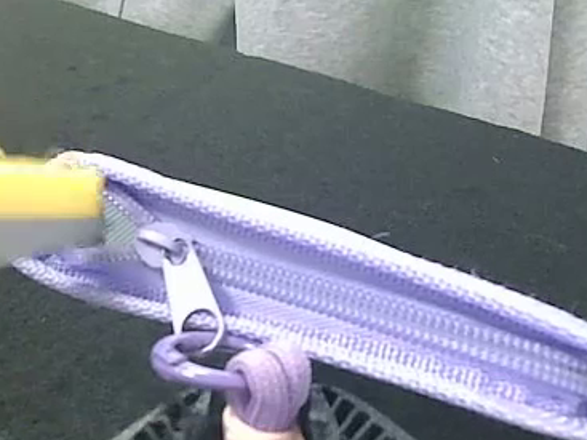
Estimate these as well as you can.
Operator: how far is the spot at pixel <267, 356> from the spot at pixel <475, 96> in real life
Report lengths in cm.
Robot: 58.2
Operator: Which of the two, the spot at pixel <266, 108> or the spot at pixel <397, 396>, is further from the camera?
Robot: spot at pixel <266, 108>
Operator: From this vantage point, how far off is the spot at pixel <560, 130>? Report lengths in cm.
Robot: 64.3
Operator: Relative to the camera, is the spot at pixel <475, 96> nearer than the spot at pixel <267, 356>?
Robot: no
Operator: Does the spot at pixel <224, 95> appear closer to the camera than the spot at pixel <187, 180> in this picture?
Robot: no
